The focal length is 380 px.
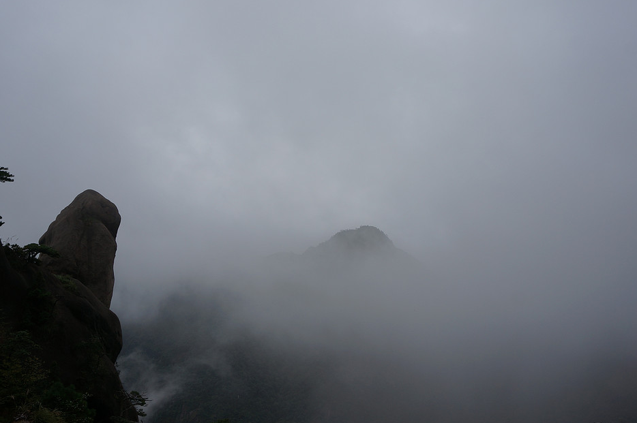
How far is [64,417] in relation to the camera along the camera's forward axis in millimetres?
16861

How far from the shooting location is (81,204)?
132ft

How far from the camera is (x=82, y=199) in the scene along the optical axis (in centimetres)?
4102

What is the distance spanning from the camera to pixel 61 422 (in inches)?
593

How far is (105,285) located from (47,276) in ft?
36.3

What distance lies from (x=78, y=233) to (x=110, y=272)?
4926 millimetres

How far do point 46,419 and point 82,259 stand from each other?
86.1 feet

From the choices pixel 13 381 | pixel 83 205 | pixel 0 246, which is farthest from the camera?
pixel 83 205

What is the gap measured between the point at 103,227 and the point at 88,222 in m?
1.38

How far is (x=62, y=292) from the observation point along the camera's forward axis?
29.4m

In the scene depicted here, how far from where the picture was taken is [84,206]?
4005 centimetres

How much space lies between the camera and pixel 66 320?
27.9m

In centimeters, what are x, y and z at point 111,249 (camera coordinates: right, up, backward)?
(-2083, -384, -3926)

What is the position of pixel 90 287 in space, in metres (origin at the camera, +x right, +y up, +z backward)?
(-21.67, -7.20, -37.18)

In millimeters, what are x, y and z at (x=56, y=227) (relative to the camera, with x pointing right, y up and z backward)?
(-25194, -1563, -37777)

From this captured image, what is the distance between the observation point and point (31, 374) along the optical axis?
61.5ft

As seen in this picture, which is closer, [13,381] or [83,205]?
[13,381]

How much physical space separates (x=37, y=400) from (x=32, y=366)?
431 centimetres

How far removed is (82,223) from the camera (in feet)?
126

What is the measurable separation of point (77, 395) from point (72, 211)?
77.9 ft

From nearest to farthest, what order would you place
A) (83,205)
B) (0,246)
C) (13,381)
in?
(13,381), (0,246), (83,205)

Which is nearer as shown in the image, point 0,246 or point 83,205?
point 0,246
